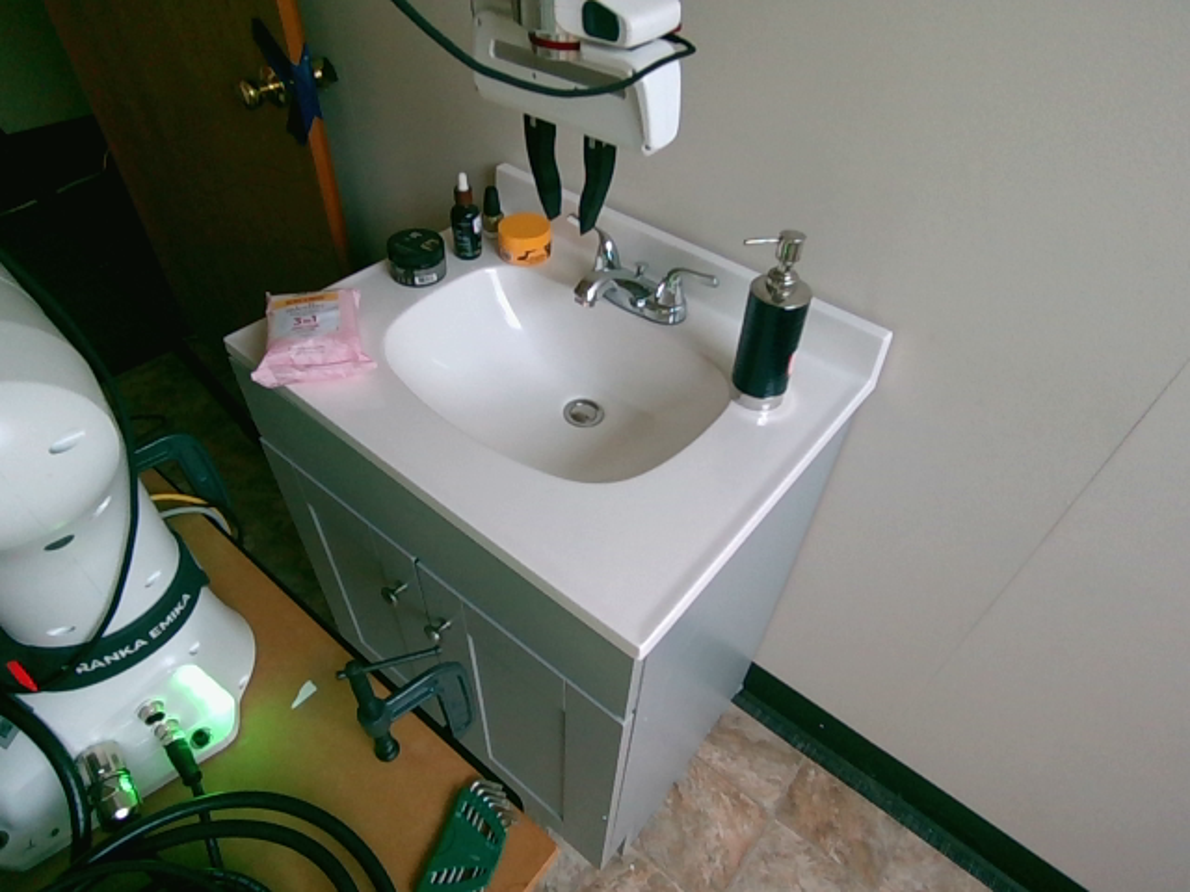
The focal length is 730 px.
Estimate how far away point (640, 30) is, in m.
0.50
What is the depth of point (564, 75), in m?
0.57
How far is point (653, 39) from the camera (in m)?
0.52
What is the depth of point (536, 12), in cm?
52.6
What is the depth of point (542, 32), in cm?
55.0
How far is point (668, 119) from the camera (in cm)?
55.7
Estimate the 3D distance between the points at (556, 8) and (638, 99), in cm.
8.3
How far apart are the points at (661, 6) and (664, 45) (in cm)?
2.6
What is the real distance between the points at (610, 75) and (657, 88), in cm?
4.2
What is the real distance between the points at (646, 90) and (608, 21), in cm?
5.1
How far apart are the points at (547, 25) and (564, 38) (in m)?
0.02
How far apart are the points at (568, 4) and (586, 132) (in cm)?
10.3
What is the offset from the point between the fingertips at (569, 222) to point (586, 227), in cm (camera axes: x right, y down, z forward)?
1.6, 1.1, -1.8
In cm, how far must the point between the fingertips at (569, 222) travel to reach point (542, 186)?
4.1
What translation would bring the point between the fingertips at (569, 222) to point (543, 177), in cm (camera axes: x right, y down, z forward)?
-2.3, -3.2, -2.7
